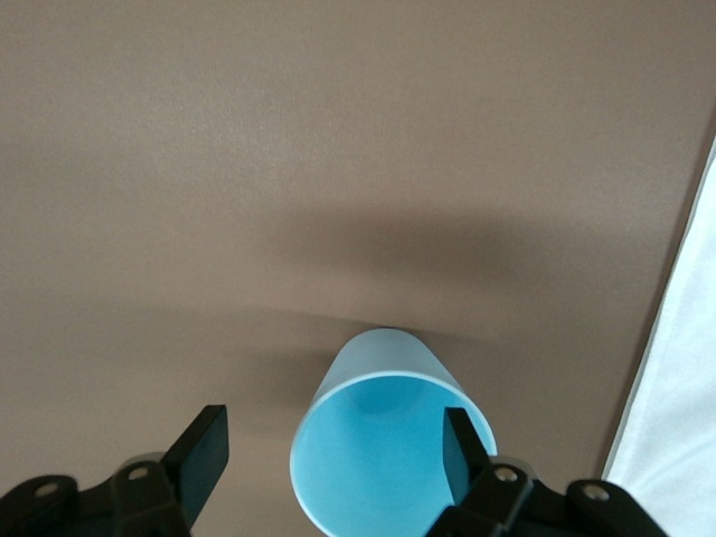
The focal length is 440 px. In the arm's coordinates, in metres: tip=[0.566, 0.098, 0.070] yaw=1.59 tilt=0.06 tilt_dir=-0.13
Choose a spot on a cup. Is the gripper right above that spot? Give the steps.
Cup: at (369, 478)
Where the gripper would land: (344, 367)
Offset right in the picture ≈ 0.012 m
Offset up in the picture ≈ -0.029 m
Picture right, in the arm's axes = (cos(yaw), sin(yaw)) = (cos(1.59), sin(1.59)) = (-0.019, 1.000)
Picture up, in the arm's axes = (-sin(yaw), cos(yaw)) = (-1.000, -0.019)
Move = offset right · picture right + offset up · picture up = 0.012 · (-0.019, 1.000) + (-0.029) · (-1.000, -0.019) = (0.029, 0.013) m
Goal = tip + move = (0.566, 0.098) + (0.029, 0.013) = (0.595, 0.111) m
Distance to move = √(0.029² + 0.013²) = 0.032 m
Lined up (within 0.02 m)? 0.032 ≥ 0.02, so no
